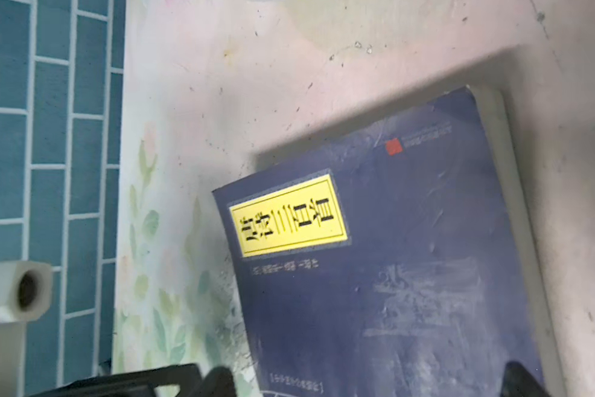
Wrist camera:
Check whether the end effector's approach axis comes within 0.04 m of the navy book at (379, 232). True or false?

True

If the end effector travels 0.2 m straight along where it's pointed, does it stop short of the yellow title label? True or false?

False

So is the yellow title label left of the fingers, or right of them?

Left

What's the remaining forward stroke to the navy book?

0.076 m

